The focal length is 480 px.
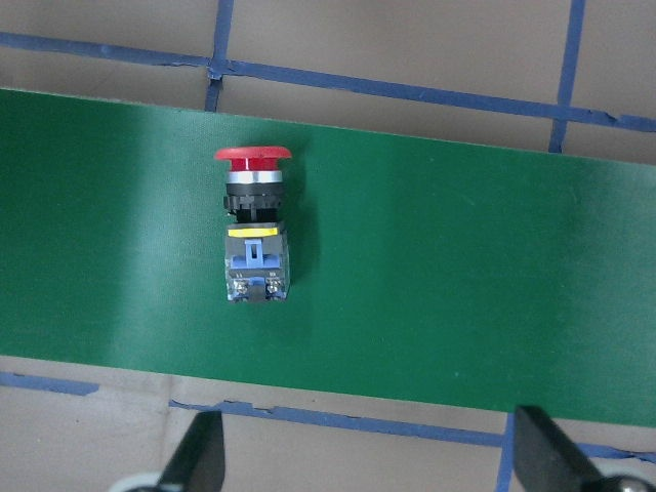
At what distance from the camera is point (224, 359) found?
0.272m

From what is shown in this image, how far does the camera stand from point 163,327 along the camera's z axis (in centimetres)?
27.2

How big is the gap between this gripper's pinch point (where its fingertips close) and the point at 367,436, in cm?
20.8

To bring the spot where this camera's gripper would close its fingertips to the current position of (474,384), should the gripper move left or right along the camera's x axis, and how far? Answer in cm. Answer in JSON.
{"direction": "right", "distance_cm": 7.1}

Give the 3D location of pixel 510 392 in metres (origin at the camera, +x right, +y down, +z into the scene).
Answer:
(0.105, 0.084, 0.276)

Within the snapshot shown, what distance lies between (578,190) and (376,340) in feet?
0.471

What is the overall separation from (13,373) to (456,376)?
310 mm

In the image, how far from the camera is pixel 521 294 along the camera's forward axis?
0.274m

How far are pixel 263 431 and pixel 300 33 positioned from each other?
0.285 meters

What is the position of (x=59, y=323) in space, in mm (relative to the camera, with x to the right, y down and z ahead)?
(-153, 44, 269)

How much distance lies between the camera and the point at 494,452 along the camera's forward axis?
353 millimetres

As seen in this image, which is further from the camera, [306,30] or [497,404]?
[306,30]

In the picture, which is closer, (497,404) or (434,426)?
(497,404)

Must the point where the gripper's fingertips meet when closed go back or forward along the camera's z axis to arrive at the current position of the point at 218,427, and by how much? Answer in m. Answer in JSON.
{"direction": "back", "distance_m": 0.022}

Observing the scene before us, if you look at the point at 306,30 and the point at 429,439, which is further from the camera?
the point at 429,439

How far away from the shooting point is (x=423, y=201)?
0.271m

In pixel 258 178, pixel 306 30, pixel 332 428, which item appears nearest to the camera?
pixel 258 178

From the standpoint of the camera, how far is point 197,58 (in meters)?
0.329

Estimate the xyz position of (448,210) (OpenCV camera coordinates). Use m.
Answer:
(0.067, -0.020, 0.271)

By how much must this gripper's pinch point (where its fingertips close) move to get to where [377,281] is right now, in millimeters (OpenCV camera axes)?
(15, -37, 113)

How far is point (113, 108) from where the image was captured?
0.264 meters

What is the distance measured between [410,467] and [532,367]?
0.135m

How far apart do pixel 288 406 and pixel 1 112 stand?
0.259 m

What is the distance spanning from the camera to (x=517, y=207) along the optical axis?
0.890ft

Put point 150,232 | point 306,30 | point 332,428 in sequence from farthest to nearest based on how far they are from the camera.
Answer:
1. point 332,428
2. point 306,30
3. point 150,232

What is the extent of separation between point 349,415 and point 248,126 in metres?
0.217

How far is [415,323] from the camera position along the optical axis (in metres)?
0.274
